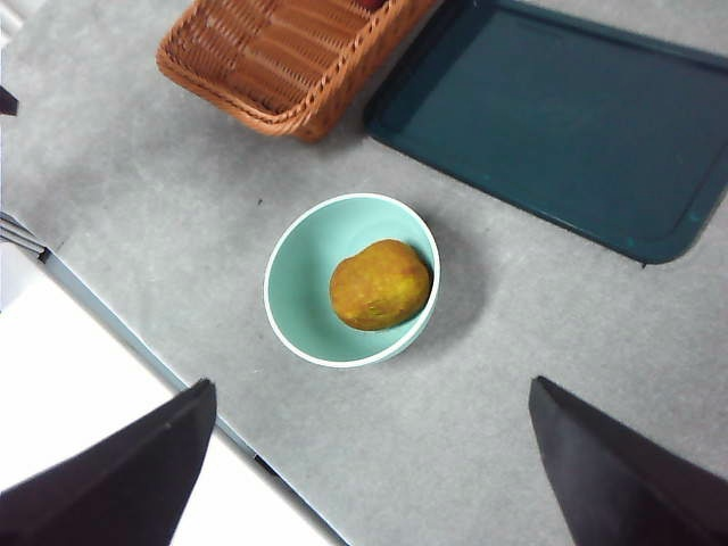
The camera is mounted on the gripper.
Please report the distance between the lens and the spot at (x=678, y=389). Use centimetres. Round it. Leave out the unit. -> 30
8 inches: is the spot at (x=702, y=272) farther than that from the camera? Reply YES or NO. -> YES
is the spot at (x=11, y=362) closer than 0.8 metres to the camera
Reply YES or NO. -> YES
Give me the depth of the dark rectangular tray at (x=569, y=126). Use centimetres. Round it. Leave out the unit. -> 38
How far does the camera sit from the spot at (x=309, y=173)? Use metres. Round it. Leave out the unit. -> 0.44
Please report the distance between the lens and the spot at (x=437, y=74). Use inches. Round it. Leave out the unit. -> 17
